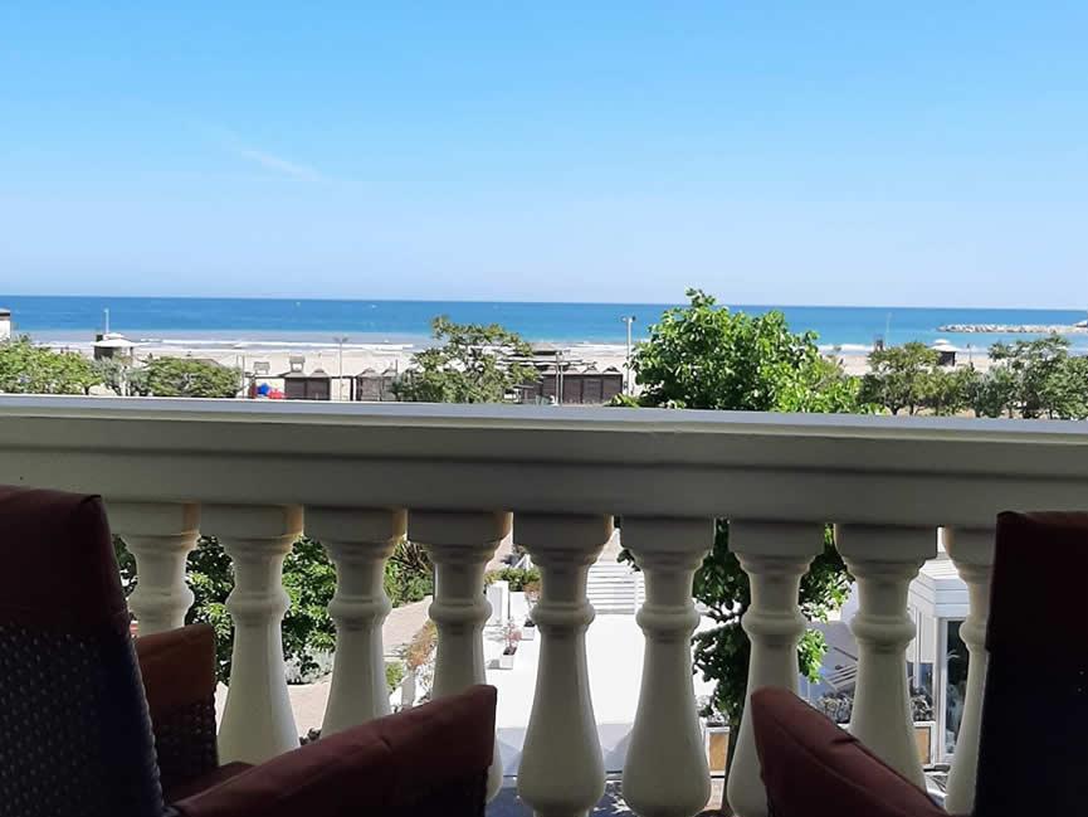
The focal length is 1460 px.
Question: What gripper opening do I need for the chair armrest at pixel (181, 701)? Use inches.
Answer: 4 inches.

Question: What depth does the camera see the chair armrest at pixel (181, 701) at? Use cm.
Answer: 216 centimetres.

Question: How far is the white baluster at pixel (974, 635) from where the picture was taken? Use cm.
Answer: 221 centimetres.

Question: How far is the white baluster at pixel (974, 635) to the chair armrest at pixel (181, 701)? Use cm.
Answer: 119 centimetres.

